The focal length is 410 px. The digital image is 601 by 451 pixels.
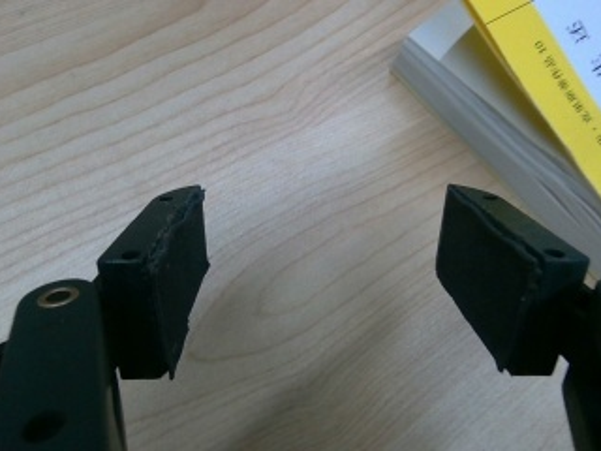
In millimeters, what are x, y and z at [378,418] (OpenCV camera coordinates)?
(21, 51, 108)

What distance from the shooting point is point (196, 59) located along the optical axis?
0.505 feet

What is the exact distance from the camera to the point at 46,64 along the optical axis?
0.482ft

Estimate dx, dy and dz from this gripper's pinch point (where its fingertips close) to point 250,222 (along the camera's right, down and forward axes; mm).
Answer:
(-19, 4, 21)

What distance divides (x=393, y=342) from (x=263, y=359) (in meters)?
0.037

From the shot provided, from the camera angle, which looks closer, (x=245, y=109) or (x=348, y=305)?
(x=348, y=305)

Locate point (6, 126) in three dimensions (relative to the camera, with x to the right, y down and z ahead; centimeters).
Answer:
(-9.9, -3.3, 13.5)

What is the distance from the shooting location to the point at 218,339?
0.372ft

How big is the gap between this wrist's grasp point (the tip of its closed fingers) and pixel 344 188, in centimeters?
3.1

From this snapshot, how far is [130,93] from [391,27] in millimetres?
107

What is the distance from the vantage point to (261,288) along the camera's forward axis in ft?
0.395

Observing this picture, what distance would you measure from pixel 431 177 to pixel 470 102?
0.094ft

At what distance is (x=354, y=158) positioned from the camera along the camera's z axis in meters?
0.141

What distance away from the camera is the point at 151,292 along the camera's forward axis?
6.9 centimetres

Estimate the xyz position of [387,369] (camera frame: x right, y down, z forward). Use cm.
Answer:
(2.4, 4.0, 11.4)

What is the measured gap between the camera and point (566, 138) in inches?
4.39

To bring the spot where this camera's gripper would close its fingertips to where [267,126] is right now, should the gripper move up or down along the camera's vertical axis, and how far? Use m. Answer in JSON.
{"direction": "up", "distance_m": 0.030}

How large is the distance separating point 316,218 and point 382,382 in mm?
52

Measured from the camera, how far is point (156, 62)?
5.96 inches

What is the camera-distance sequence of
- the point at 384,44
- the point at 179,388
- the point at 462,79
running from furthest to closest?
the point at 384,44 → the point at 462,79 → the point at 179,388

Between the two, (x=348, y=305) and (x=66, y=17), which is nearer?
(x=348, y=305)

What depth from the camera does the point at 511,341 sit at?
0.074 meters

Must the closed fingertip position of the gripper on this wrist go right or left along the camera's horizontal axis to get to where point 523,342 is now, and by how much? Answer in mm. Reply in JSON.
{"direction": "right", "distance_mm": 36}

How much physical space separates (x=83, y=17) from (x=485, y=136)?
0.158 metres

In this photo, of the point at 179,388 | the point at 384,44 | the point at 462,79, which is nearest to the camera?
the point at 179,388

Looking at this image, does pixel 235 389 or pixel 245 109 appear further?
pixel 245 109
